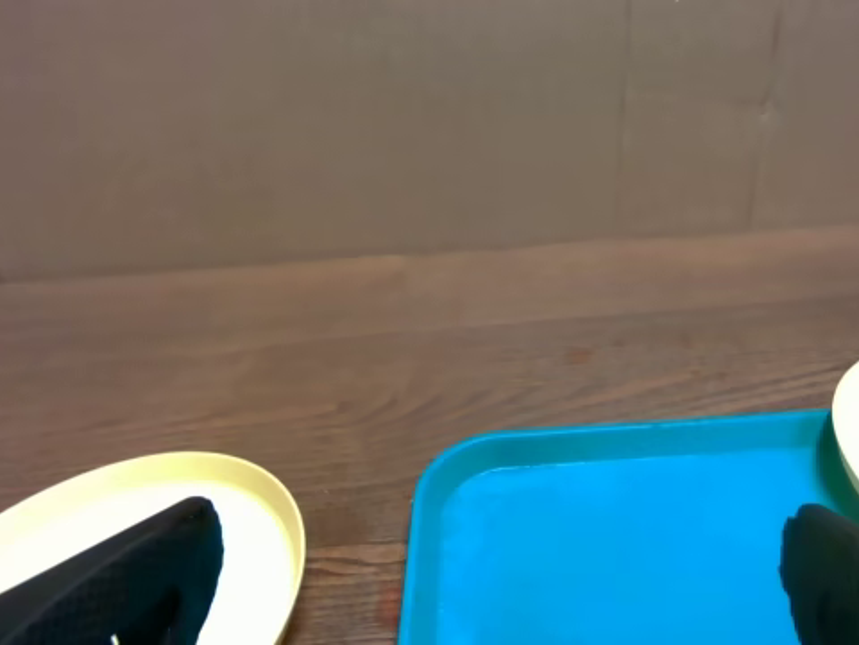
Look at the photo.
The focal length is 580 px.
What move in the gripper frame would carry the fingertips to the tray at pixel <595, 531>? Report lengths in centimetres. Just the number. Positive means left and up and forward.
(-4.6, -14.9, 14.5)
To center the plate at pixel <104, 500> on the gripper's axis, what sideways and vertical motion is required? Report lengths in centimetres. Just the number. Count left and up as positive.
(21.1, -14.6)
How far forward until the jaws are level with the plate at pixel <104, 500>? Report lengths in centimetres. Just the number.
16.1
